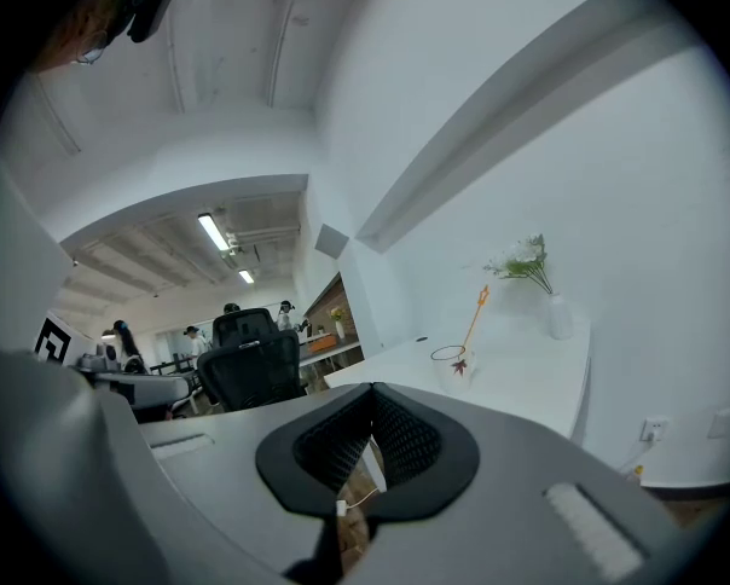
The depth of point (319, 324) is 410.2 centimetres.
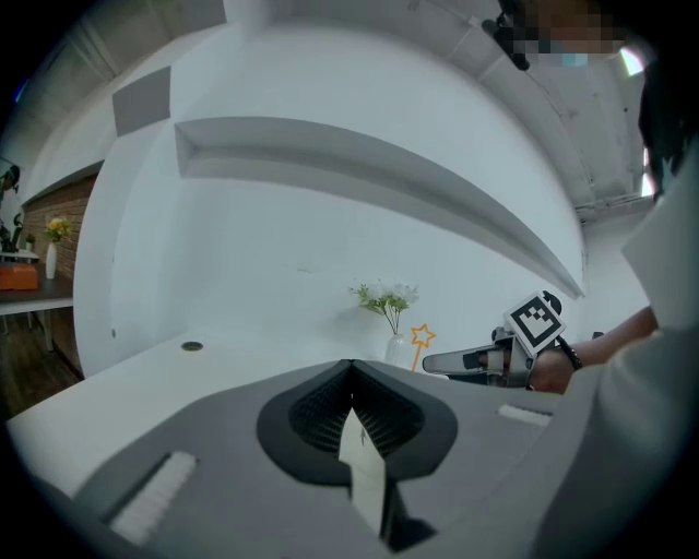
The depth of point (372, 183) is 57.6 centimetres.
